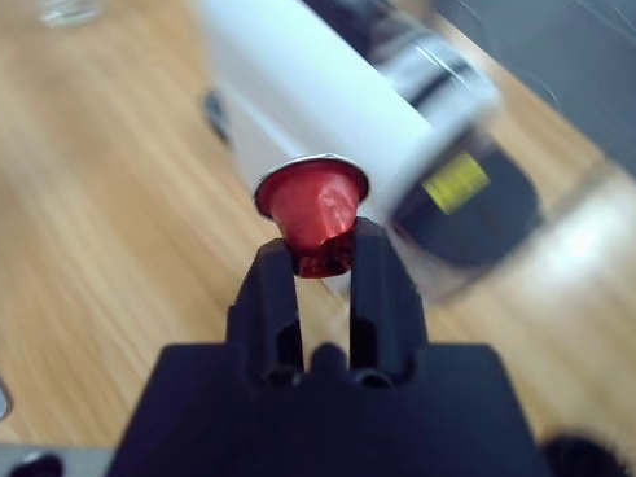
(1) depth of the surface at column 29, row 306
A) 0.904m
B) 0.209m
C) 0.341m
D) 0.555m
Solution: C)
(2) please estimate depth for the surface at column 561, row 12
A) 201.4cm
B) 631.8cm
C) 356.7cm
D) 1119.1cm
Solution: A)
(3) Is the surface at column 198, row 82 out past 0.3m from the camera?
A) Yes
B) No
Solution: A)
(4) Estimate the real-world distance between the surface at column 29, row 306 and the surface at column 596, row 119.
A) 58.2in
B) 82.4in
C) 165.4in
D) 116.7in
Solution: B)
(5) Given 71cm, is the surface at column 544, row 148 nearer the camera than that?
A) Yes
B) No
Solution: A)
